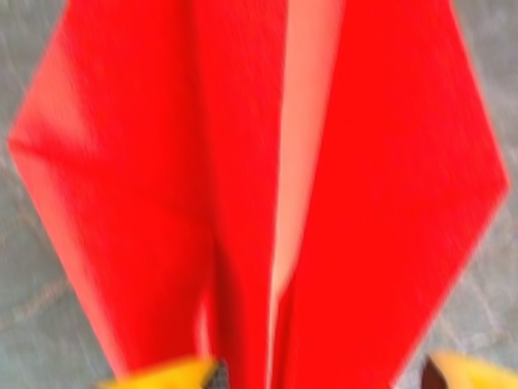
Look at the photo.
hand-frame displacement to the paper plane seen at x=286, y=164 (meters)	left by 0.007, up by 0.019 and forward by 0.048
